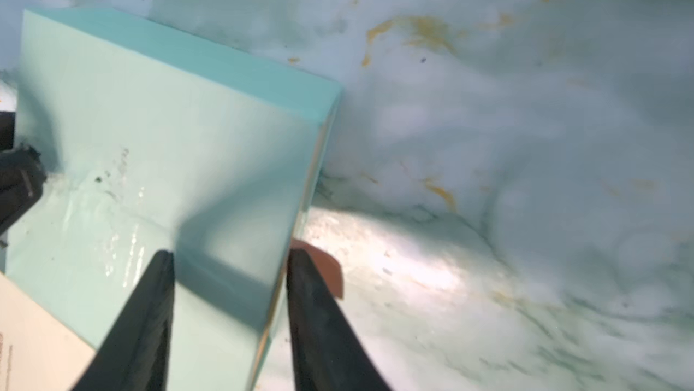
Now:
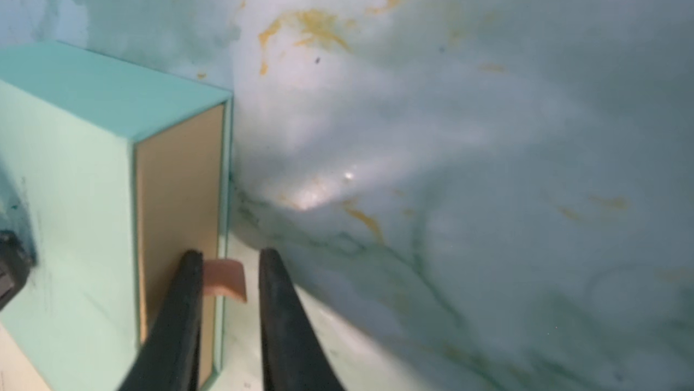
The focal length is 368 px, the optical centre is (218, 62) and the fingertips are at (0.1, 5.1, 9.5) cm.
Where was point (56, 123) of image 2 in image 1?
[204, 97]
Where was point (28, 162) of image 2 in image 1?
[134, 132]
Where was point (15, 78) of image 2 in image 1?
[128, 43]
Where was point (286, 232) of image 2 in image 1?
[361, 204]
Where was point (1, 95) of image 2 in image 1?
[104, 60]
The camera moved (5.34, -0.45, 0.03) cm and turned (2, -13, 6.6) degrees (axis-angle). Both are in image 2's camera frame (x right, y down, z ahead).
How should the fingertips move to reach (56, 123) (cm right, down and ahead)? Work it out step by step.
In image 1: (204, 97)
Lens distortion: small
Corrected for the turn = (204, 97) rotated by (-2, 13, -6.6) degrees = (293, 107)
Shift in x = 293 - 56 = 237 px
Pixels from centre = 293 - 218 = 75 px
Depth = (focal length * move right - pixels from centre * move ahead) / shift = (368 * 5.34 - 75 * 0.03) / 237 = (1965.12 - 2.25) / 237 = 1962.87 / 237 = 8.3 cm
Right of the camera = (x - centre x) * depth / focal length = (56 - 218) * 8.3 / 368 = -3.7 cm
Down from the camera = (y - centre y) * depth / focal length = (123 - 62) * 8.3 / 368 = 1.4 cm
Offset = (right, down, depth) - fingertips = (-3.7, 1.4, 8.3) - (0.1, 5.1, 9.5) = (-3.8, -3.7, -1.2) cm
Would closing now pinch that exact spot? no
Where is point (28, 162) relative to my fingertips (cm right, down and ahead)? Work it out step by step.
In image 1: (134, 132)
Lens distortion: small
Corrected for the turn = (134, 132) rotated by (-2, 13, -6.6) degrees = (228, 148)
Shift in x = 228 - 28 = 200 px
Pixels from centre = 228 - 218 = 10 px
Depth = (focal length * move right - pixels from centre * move ahead) / shift = (368 * 5.34 - 10 * 0.03) / 200 = (1965.12 - 0.3) / 200 = 1964.82 / 200 = 9.8 cm
Right of the camera: about -5.1 cm
Down from the camera: about 2.5 cm
Offset = (right, down, depth) - fingertips = (-5.1, 2.5, 9.8) - (0.1, 5.1, 9.5) = (-5.2, -2.6, 0.3) cm
Would closing now pinch that exact spot? no
